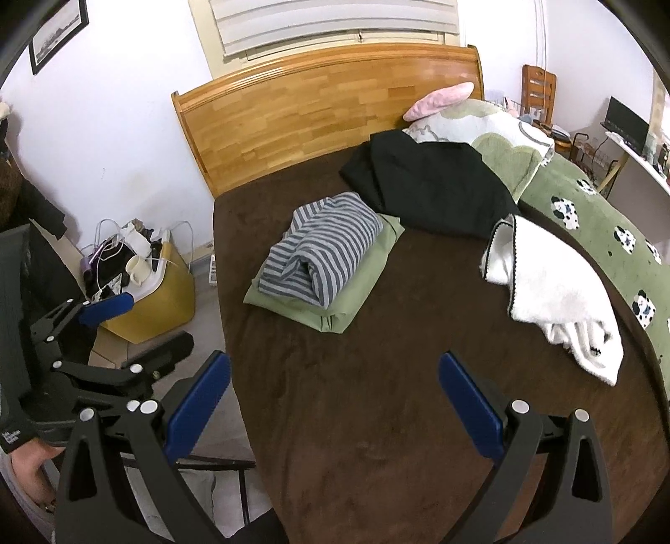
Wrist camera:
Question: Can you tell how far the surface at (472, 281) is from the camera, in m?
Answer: about 0.566 m

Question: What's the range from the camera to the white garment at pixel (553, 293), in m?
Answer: about 0.432 m

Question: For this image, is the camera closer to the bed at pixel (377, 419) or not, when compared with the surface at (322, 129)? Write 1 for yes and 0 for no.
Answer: 1

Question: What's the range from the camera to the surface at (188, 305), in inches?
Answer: about 43.8 in

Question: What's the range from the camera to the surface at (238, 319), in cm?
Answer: about 59.1 cm

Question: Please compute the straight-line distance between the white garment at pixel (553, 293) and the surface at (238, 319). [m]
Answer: about 0.757 m

